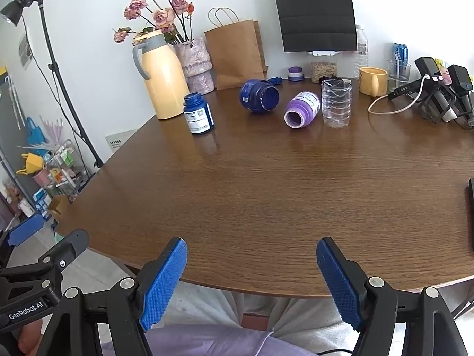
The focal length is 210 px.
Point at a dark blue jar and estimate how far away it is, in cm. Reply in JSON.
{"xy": [259, 95], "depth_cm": 48.1}
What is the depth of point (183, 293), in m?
0.363
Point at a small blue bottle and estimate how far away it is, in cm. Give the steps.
Pixel: (198, 114)
Opposite edges: (185, 117), (210, 109)
Size in pixels = √((210 − 185)² + (117 − 109)²) = 26 px
Actual size ≈ 6.3 cm
Depth = focal length × actual size ÷ size in pixels = 210 × 6.3 ÷ 26 = 50.9 cm
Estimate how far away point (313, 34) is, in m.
0.554
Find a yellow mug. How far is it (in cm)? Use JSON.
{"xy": [372, 81], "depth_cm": 48.9}
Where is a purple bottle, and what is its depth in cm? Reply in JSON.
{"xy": [302, 109], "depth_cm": 40.6}
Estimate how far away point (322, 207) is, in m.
0.277
